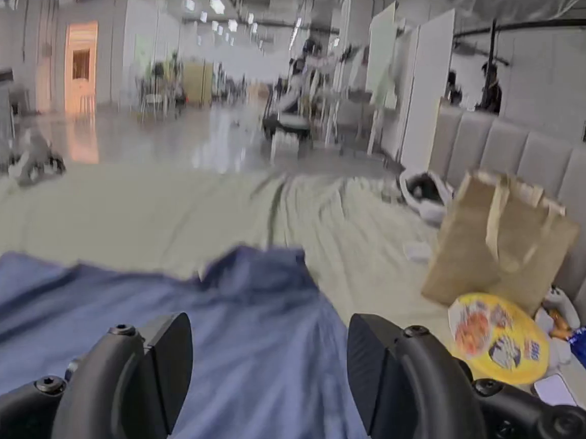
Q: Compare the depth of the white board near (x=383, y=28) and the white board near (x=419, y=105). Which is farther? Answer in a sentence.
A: Between the white board near (x=383, y=28) and the white board near (x=419, y=105), the more distant from the lens is the white board near (x=383, y=28).
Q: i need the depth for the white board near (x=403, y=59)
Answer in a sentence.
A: The white board near (x=403, y=59) has a depth from the camera of 333.8 cm.
